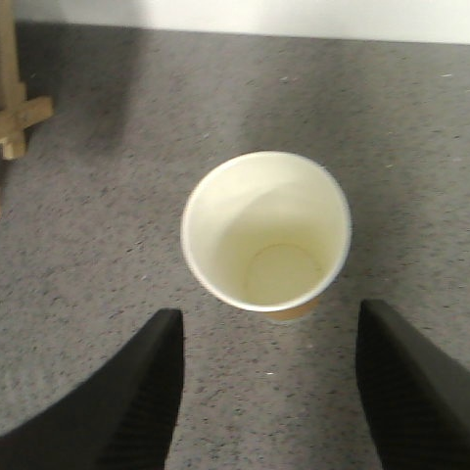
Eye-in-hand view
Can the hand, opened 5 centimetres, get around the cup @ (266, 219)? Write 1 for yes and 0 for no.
0

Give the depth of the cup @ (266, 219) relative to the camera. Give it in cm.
32.5

